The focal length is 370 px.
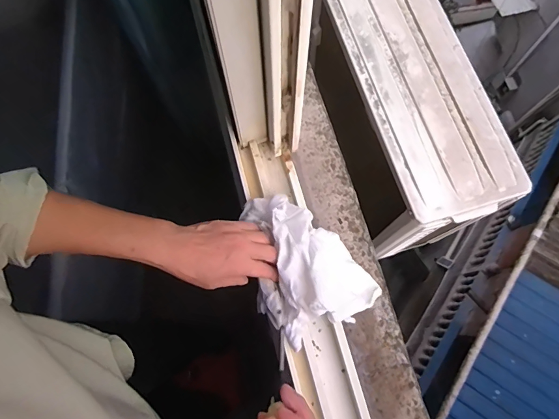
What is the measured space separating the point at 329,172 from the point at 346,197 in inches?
1.87

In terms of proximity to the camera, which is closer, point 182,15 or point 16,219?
point 16,219

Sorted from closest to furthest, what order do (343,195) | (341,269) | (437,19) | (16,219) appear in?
(16,219)
(341,269)
(343,195)
(437,19)

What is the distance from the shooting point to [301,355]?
1.587 ft

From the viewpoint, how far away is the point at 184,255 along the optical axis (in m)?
0.411

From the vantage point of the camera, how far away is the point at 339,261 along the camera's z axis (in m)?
0.496

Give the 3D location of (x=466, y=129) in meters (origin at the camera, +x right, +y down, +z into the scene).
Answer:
(0.397, -0.171, 0.791)

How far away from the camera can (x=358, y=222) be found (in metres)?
0.563

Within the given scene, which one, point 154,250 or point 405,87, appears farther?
point 405,87

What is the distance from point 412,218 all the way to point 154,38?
965 mm

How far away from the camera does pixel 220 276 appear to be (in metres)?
0.431

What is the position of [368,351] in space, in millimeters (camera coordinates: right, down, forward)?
(117, 187, 489)

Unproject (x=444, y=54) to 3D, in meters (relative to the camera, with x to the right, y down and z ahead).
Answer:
(0.372, -0.350, 0.838)

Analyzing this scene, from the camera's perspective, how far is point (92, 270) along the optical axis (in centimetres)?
89.8

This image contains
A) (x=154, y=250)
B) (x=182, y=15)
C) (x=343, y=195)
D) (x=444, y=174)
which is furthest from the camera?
(x=182, y=15)

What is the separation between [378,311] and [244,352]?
2.860ft

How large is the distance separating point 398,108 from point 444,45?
190mm

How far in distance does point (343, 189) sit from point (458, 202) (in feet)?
1.052

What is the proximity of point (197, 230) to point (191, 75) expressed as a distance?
1.067m

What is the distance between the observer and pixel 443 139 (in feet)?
2.580

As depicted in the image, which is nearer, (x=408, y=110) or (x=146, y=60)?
(x=408, y=110)

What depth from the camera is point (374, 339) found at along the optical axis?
503 millimetres

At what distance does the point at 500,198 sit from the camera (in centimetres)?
74.7
